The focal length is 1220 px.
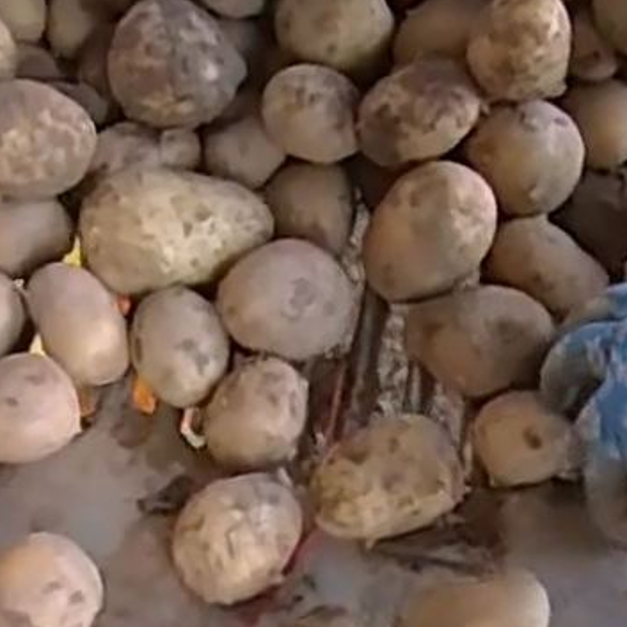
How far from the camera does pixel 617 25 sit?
22.91 inches

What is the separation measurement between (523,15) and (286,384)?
0.638 feet

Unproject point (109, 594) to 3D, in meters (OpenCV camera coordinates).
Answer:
(-0.090, 0.124, 0.536)

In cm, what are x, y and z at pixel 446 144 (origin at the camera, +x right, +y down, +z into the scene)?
(6.3, -8.0, 57.8)

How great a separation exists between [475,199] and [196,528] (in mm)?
197

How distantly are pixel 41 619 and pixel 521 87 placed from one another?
0.313 meters

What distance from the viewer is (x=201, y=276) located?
593 millimetres

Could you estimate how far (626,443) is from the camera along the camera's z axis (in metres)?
0.459

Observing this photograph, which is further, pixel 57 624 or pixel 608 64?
pixel 608 64

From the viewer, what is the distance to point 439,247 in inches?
22.49

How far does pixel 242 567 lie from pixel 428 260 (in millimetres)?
170

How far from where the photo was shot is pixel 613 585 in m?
0.545

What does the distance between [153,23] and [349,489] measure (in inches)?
9.89

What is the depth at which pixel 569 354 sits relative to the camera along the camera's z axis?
0.519 metres

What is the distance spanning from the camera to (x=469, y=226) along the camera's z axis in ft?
1.867

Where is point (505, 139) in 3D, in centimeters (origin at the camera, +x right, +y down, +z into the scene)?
(9.0, -8.2, 57.6)

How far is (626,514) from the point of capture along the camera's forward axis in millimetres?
499

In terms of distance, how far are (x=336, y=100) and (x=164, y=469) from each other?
197 millimetres

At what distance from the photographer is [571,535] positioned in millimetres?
562

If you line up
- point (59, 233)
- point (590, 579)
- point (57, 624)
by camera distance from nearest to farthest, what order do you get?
point (57, 624)
point (590, 579)
point (59, 233)

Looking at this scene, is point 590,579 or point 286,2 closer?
point 590,579

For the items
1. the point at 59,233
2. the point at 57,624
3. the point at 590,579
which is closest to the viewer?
the point at 57,624
